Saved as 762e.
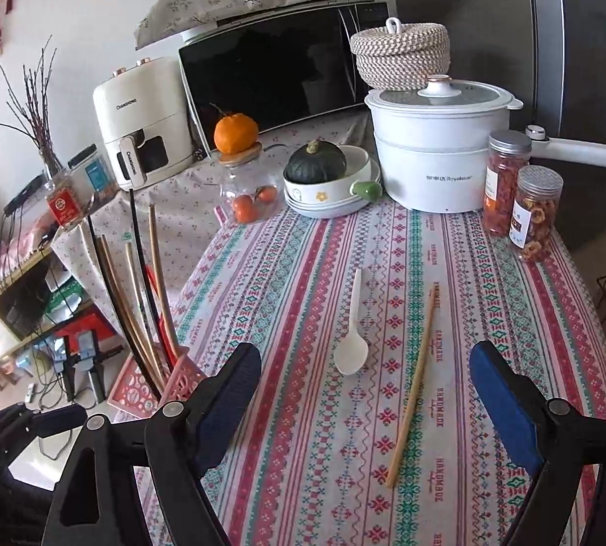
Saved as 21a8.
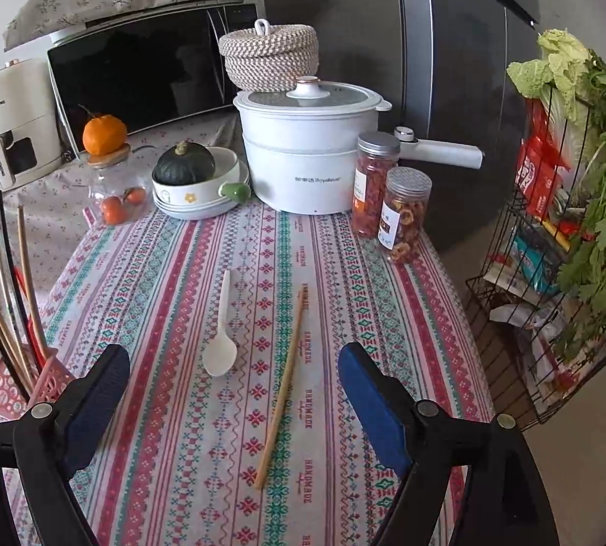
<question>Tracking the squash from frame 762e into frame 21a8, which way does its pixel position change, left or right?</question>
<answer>left</answer>
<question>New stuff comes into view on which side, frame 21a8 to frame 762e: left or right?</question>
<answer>left</answer>
